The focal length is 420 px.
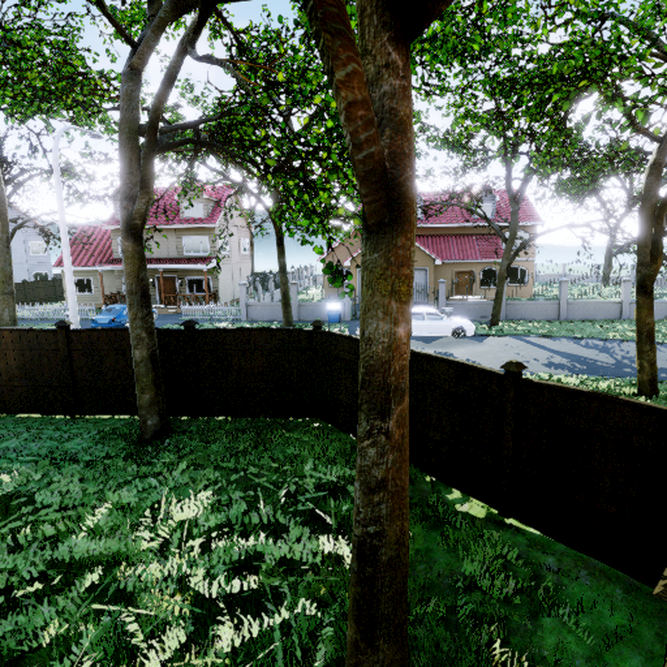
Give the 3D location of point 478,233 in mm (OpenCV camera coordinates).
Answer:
(12319, -8455, 34229)

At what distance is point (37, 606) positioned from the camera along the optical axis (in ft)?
17.7

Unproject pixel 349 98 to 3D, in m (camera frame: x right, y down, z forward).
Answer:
(0.11, -1.59, 2.75)

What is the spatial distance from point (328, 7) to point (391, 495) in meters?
3.49

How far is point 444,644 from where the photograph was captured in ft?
15.3

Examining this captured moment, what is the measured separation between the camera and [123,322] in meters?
24.3

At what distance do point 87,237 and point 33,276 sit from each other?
14.8 m

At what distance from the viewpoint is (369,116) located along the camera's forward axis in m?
2.79

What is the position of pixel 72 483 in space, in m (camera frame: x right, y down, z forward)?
(-4.83, 2.78, 8.17)

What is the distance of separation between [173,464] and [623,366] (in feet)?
51.7

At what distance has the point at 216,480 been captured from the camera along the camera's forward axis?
323 inches

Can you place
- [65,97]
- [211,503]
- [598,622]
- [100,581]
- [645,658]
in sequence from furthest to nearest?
[65,97] > [211,503] > [100,581] > [598,622] > [645,658]

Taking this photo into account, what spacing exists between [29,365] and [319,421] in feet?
26.0

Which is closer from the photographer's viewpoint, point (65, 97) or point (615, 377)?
point (65, 97)

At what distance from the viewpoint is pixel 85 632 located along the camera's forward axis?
4904mm

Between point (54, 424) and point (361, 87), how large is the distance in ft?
39.5

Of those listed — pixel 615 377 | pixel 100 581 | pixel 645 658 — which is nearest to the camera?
pixel 645 658

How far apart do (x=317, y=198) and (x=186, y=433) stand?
249 inches

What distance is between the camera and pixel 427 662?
460cm

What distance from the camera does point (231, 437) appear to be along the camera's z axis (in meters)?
9.94

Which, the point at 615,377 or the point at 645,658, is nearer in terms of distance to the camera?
the point at 645,658

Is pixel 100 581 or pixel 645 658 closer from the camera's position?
pixel 645 658

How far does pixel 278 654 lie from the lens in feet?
14.9
